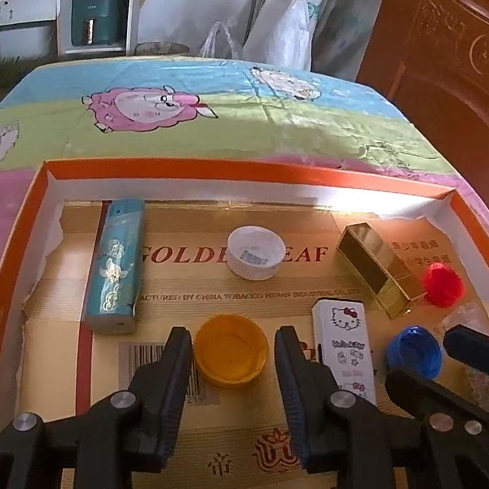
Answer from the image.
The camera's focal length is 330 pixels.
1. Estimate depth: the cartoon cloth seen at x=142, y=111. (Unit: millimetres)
284 millimetres.
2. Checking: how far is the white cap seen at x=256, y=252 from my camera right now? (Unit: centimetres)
17.1 centimetres.
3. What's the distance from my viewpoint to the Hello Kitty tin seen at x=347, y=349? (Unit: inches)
5.4 inches.
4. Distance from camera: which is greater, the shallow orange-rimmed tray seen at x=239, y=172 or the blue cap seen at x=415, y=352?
The shallow orange-rimmed tray.
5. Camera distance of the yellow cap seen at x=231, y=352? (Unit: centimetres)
13.1 centimetres.
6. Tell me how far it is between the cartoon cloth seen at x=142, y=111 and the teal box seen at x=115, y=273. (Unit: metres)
0.202 metres.
